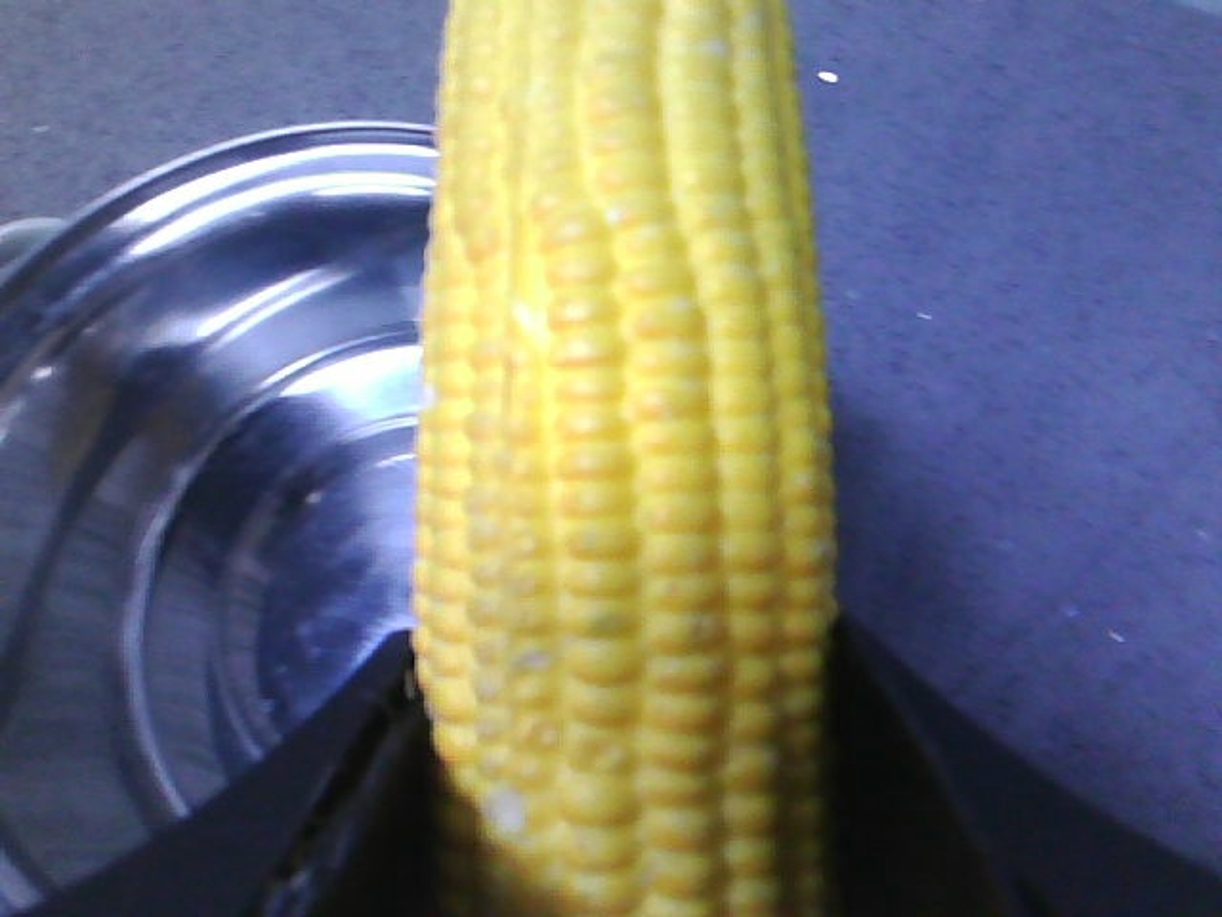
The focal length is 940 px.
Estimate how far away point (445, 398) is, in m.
0.091
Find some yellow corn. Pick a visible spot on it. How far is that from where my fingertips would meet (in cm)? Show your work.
Where the fingertips would meet: at (629, 694), depth ≈ 11.7 cm
Yellow corn: at (625, 511), depth ≈ 7.7 cm
Ahead = object depth − fingertip depth = 7.7 − 11.7 = -4.0 cm
Right of the fingertips ≈ -0.1 cm
Down from the fingertips ≈ -2.6 cm
Distance = √(ahead² + right² + down²) = √((-4.0)² + (-0.1)² + (-2.6)²) = 4.8 cm
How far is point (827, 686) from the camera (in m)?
0.091
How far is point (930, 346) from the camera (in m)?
0.376
